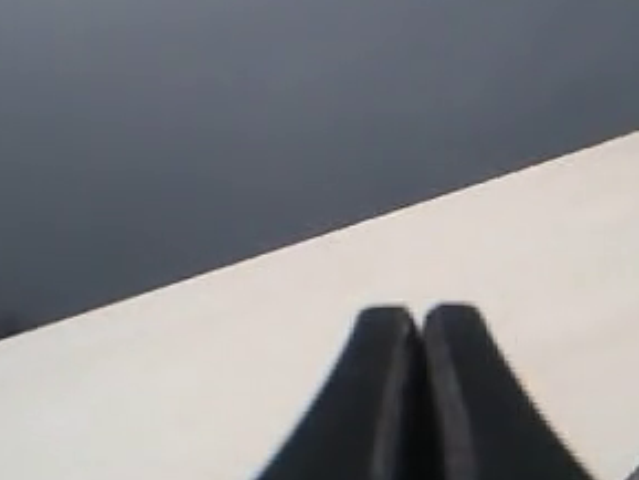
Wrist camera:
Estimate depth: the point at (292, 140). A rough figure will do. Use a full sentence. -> Seen from the camera, the point at (292, 140) lies at a depth of 1.02 m.
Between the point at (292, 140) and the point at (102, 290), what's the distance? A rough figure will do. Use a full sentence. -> The distance of the point at (292, 140) from the point at (102, 290) is about 0.23 m.
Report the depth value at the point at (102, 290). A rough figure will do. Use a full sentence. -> The z-distance from the camera to the point at (102, 290) is 1.06 m.
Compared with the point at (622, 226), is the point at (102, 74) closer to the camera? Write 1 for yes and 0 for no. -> 0
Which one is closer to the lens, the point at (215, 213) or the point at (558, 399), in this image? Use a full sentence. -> Of the point at (215, 213) and the point at (558, 399), the one in front from the camera's view is the point at (558, 399).
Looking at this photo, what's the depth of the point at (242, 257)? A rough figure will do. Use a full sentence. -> As far as I can tell, the point at (242, 257) is 1.08 m from the camera.
